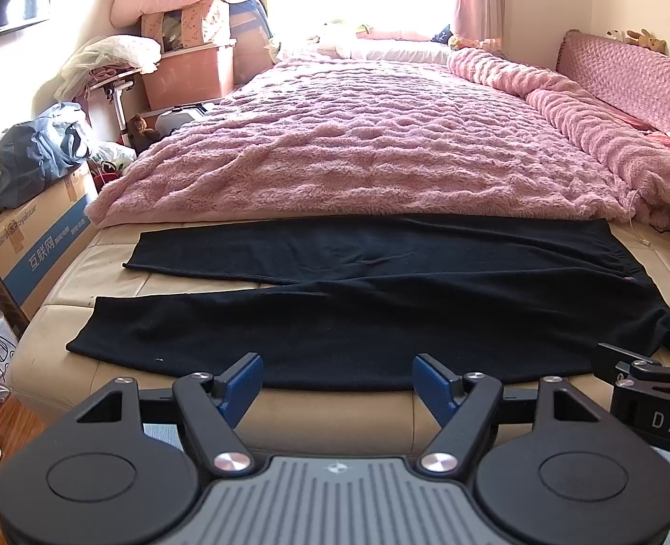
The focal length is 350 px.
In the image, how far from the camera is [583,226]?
0.57 m

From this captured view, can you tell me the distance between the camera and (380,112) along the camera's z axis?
3.153ft

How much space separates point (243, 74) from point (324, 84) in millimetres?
1094

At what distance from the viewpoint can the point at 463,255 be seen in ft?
1.67

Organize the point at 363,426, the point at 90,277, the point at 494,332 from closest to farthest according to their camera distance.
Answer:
1. the point at 363,426
2. the point at 494,332
3. the point at 90,277

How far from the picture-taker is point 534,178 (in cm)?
65.5

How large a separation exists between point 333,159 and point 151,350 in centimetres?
48.8

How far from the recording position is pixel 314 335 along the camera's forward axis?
41.0cm

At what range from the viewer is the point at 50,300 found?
0.46 m

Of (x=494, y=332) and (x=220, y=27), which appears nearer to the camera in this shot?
(x=494, y=332)

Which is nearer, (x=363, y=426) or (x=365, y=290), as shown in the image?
(x=363, y=426)

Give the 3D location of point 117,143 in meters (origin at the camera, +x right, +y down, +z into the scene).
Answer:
(-1.143, -0.678, 1.495)

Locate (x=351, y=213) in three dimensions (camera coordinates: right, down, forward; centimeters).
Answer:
(2.8, -10.2, 60.0)

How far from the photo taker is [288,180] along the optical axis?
2.106ft

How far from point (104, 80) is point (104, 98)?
24.2 centimetres

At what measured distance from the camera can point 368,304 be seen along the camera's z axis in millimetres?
434

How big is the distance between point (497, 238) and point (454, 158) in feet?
0.77

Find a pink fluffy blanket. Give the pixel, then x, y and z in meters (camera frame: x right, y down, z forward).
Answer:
(382, 149), at (0.098, -0.251, 0.684)
